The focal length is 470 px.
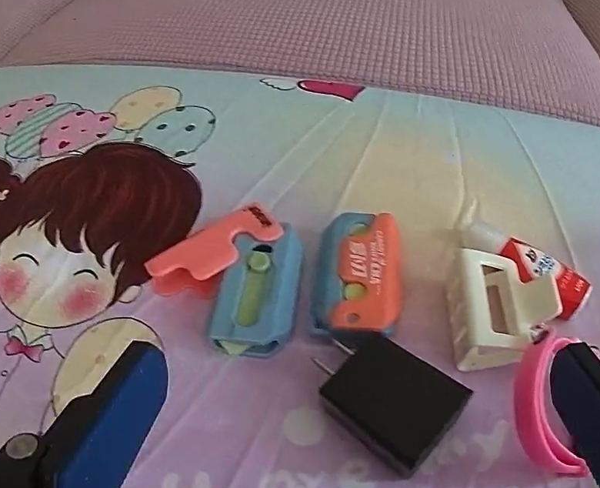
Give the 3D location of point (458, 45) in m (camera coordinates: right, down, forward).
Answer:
(0.150, -0.191, 0.409)

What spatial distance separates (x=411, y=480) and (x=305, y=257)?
0.125 m

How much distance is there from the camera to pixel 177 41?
0.441m

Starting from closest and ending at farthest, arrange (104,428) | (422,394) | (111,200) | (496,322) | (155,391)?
(104,428)
(155,391)
(422,394)
(496,322)
(111,200)

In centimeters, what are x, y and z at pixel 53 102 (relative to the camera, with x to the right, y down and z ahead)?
(-21.8, -11.8, 36.0)

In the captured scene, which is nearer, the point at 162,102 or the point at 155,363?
the point at 155,363

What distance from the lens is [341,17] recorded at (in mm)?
446

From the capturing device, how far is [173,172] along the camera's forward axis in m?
0.292

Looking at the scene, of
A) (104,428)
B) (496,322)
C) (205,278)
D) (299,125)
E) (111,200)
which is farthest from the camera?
(299,125)

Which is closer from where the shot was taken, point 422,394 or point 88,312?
point 422,394

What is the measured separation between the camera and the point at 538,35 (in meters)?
0.432

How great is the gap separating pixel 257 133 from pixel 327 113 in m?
0.053

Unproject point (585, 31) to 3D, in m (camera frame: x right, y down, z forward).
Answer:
(0.412, -0.310, 0.548)

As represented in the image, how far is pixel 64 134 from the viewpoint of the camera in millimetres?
326

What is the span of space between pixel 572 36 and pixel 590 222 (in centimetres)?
33.9

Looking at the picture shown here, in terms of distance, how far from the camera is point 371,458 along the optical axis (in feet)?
0.607

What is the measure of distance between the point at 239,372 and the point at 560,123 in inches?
11.74

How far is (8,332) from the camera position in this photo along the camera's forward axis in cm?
22.9

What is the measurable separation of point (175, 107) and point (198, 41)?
0.137m

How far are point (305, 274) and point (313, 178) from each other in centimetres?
7.0

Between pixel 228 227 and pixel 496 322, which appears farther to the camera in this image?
pixel 228 227

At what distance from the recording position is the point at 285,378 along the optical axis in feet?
0.690

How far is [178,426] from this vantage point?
197 millimetres
